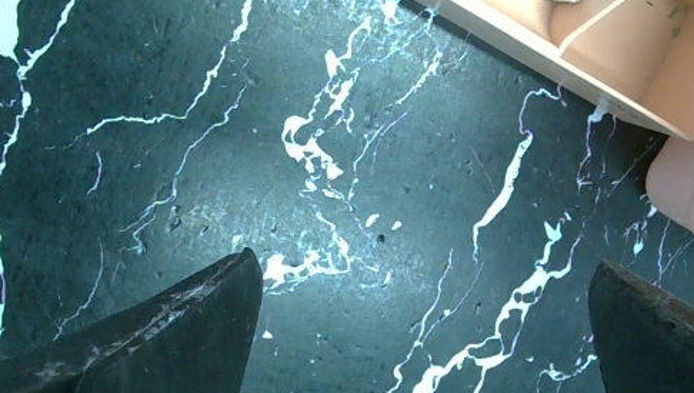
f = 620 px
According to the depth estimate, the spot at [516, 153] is 272 millimeters from the camera.
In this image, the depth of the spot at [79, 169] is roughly 227 millimeters.
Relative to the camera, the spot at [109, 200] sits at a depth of 233 millimeters.
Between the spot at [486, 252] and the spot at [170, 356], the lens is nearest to the spot at [170, 356].
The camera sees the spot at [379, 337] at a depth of 282 millimeters.
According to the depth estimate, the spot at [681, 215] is 265 millimeters from the camera.
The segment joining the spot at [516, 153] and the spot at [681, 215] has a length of 82 millimeters.
